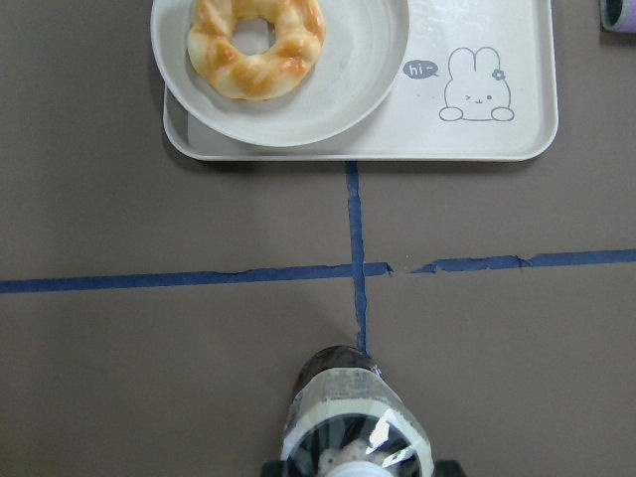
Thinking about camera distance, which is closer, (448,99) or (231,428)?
(231,428)

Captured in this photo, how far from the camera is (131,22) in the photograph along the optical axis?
0.384m

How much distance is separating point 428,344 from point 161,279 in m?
0.213

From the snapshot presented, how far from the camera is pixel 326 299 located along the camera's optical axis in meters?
0.356

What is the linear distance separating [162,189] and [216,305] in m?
0.102

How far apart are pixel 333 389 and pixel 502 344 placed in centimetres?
20.0

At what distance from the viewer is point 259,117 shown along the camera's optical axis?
1.195ft

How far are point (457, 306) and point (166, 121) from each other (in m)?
0.269

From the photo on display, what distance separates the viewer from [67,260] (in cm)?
36.0

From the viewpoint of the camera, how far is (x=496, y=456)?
0.342 metres

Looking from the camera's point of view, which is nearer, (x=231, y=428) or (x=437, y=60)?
(x=231, y=428)

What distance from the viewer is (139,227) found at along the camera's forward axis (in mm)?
363

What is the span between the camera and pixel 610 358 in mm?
351

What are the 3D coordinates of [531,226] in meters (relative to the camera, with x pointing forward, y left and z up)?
(0.362, -0.167, 0.009)

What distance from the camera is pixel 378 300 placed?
0.356 meters

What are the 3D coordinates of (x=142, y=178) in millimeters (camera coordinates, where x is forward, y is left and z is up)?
(368, 141, 47)

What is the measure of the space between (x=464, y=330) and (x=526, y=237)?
8.8 cm

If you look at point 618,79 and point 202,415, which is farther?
point 618,79

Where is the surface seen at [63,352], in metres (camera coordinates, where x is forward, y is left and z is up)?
(0.352, 0.197, -0.089)

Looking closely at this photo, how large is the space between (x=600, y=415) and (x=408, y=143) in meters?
0.254

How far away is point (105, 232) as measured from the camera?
14.28 inches
